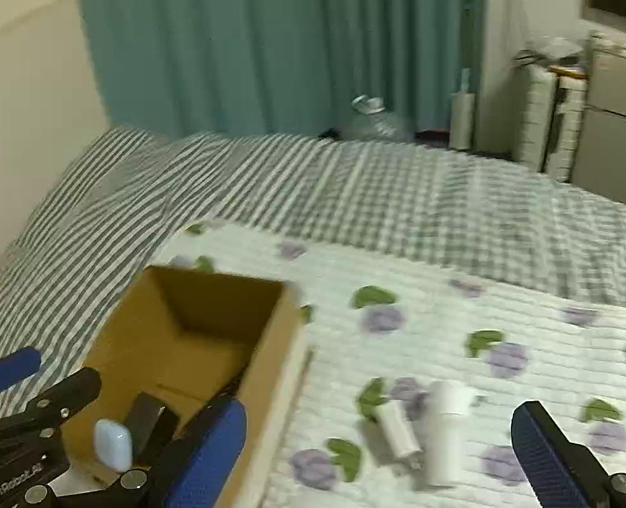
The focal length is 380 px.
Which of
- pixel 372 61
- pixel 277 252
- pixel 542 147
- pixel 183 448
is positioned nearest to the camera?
pixel 183 448

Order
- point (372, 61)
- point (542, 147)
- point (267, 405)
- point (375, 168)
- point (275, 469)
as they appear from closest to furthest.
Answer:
1. point (267, 405)
2. point (275, 469)
3. point (375, 168)
4. point (542, 147)
5. point (372, 61)

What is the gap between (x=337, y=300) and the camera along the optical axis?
1.442ft

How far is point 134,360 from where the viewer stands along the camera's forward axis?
1.247ft

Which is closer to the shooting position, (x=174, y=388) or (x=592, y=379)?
(x=592, y=379)

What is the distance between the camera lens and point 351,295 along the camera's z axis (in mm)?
440

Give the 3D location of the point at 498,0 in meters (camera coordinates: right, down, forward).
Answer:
(0.891, -1.399, 1.541)

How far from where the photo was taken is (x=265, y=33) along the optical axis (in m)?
1.544

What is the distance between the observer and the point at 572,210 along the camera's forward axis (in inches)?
19.07

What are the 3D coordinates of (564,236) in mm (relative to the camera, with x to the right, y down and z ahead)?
(343, -32, 447)

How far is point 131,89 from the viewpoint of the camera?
1068 millimetres

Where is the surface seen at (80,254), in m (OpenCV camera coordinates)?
(-0.364, -0.010, 0.518)

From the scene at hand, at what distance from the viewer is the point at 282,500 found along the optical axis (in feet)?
0.951

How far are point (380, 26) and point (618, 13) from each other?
134.4 cm

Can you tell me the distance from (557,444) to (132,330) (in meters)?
0.403

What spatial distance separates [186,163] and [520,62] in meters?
1.795

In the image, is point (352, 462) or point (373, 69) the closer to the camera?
point (352, 462)

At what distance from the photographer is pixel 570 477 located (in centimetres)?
6.1

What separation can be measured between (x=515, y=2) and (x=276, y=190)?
1.872m

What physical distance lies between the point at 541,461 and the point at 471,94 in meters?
2.312

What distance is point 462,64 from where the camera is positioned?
6.261 feet

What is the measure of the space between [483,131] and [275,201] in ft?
6.361
